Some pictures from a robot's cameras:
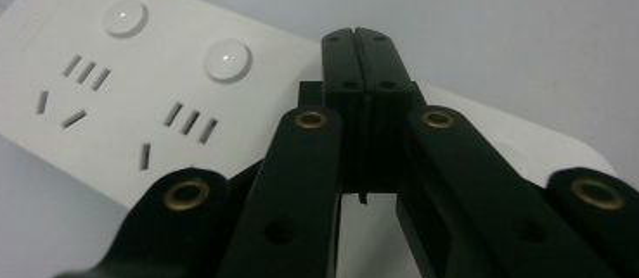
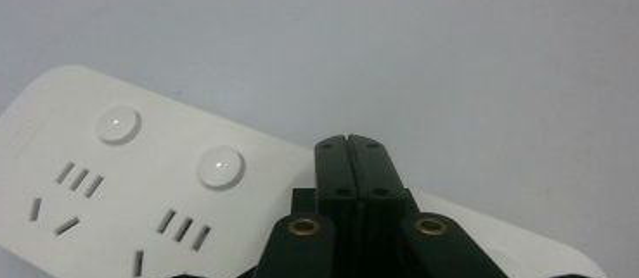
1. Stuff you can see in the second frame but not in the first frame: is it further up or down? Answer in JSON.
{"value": "up"}
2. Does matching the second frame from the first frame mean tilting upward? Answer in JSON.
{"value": "yes"}
